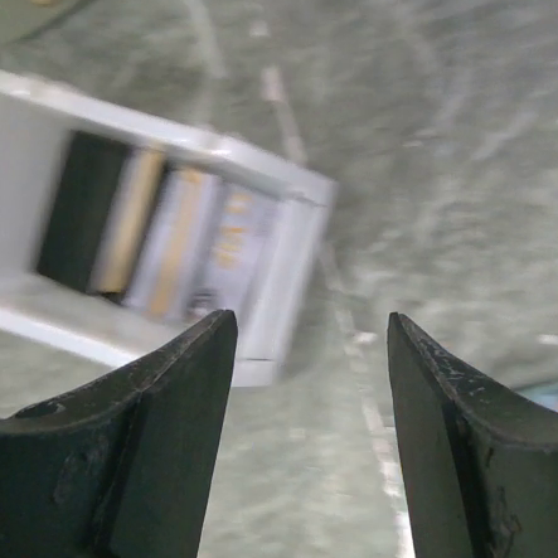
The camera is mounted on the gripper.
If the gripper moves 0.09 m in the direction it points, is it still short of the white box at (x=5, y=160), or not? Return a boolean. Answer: True
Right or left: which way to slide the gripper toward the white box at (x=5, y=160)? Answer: Left.
